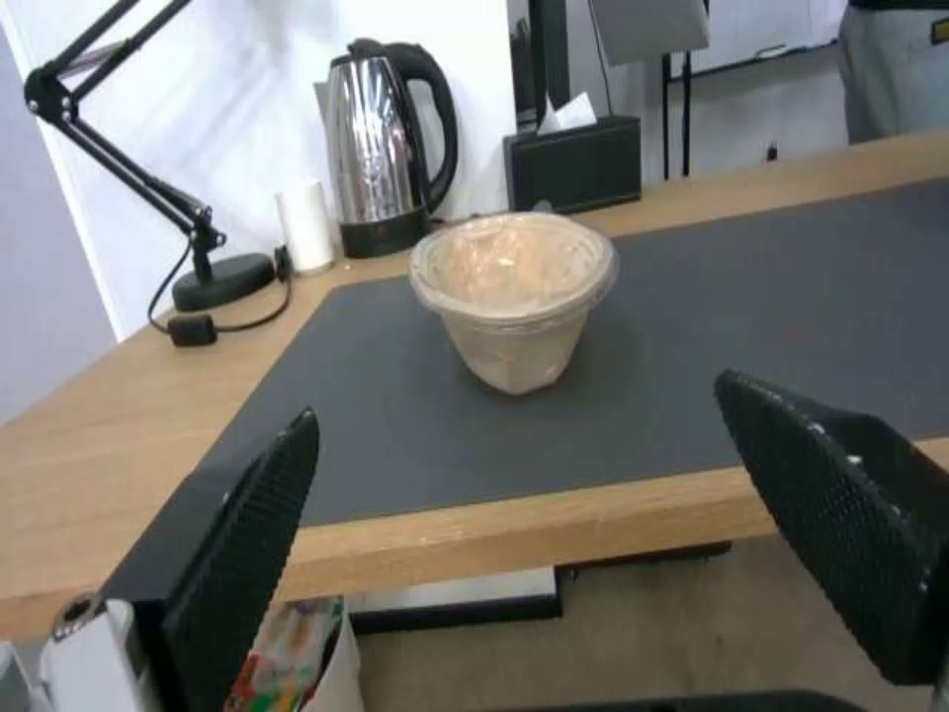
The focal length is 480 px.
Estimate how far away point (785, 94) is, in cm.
248.5
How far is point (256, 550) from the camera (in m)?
0.08
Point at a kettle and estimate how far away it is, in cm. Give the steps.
Pixel: (387, 196)
Edges: (328, 151), (457, 139)
Apparent size = sqrt((457 - 328)^2 + (151 - 139)^2) = 130 px
True size: about 20.0 cm
Depth = focal length * true size / apparent size = 480 * 20.0 / 130 = 73.8 cm
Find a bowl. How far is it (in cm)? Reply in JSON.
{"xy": [515, 280], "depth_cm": 41.9}
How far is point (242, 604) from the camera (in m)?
0.08
